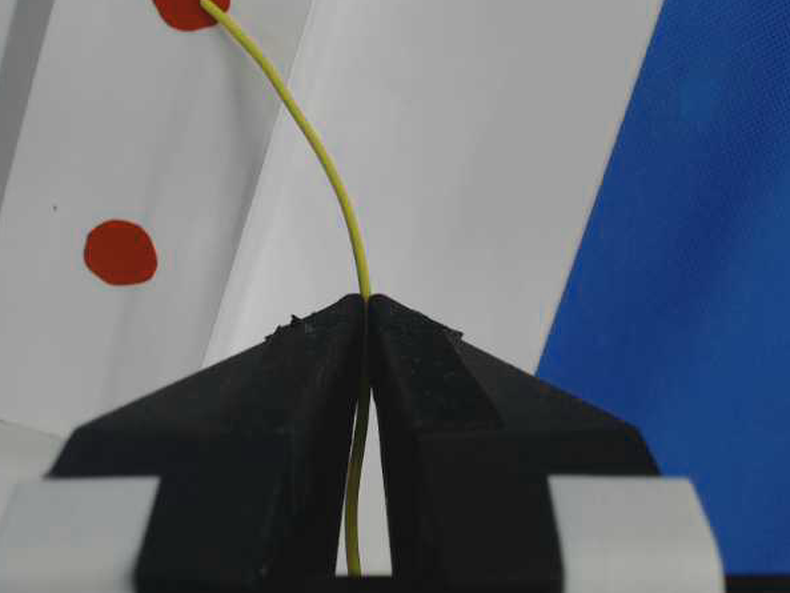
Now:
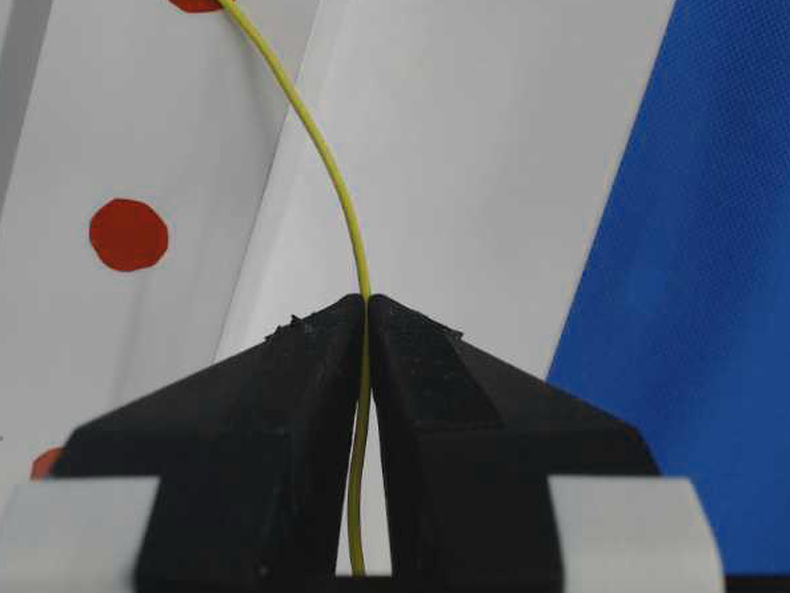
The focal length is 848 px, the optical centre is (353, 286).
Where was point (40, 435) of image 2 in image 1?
[94, 206]
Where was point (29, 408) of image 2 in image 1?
[84, 177]
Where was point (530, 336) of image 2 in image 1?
[578, 143]
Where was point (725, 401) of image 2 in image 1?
[770, 220]
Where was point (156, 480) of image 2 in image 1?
on the gripper
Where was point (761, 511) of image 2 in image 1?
out of view
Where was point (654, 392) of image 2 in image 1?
[700, 208]
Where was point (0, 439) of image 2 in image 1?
[54, 209]
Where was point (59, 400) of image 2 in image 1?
[114, 169]
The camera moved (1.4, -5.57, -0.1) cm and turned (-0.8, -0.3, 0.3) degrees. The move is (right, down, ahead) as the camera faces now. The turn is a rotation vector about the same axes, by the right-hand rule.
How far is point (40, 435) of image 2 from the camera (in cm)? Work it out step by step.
In image 1: (94, 206)
Lens distortion: small
With the camera's turn undone = (94, 206) rotated by (0.8, 0.3, -0.3) degrees = (98, 196)
Parallax in y = 196 - 435 = -239 px
Pixels from centre = 196 - 286 = -90 px
Depth = (focal length * move down - pixels from centre * move ahead) / parallax = (848 * (-5.57) - (-90) * (-0.1)) / (-239) = (-4723.36 - 9) / (-239) = -4732.36 / (-239) = 19.8 cm
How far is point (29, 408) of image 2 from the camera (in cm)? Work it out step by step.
In image 1: (84, 177)
Lens distortion: small
With the camera's turn undone = (84, 177) rotated by (0.8, 0.3, -0.3) degrees = (88, 167)
Parallax in y = 167 - 408 = -241 px
Pixels from centre = 167 - 286 = -119 px
Depth = (focal length * move down - pixels from centre * move ahead) / parallax = (848 * (-5.57) - (-119) * (-0.1)) / (-241) = (-4723.36 - 11.9) / (-241) = -4735.26 / (-241) = 19.6 cm
